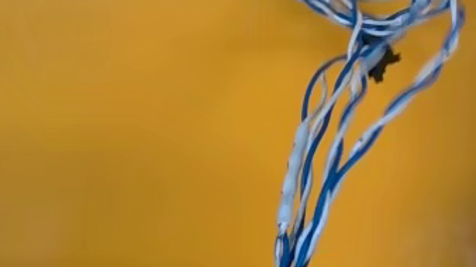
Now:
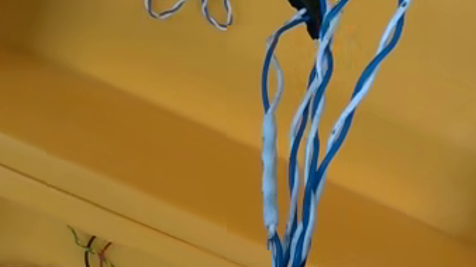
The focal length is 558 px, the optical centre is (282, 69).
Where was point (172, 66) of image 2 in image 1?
out of view
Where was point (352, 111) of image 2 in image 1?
moved
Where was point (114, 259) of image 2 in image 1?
out of view
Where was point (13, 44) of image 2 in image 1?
out of view
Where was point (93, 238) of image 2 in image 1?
out of view
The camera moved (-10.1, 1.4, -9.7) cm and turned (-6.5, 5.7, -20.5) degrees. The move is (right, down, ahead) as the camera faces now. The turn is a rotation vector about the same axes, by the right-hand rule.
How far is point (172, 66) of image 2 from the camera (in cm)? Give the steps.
Same point in image 1: out of view, so can't triangulate
Depth ~ 28.3 cm
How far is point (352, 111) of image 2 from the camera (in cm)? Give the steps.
Same point in image 1: it moved, so can't triangulate
Depth ~ 27.9 cm
